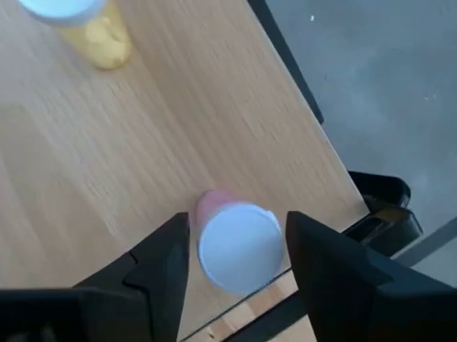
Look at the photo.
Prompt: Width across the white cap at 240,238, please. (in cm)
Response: Approximately 2.5cm.

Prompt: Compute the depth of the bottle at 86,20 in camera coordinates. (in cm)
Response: Somewhere near 8.8cm.

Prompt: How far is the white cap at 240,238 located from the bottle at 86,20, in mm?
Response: 78mm

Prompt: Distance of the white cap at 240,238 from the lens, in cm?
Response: About 9.0cm.

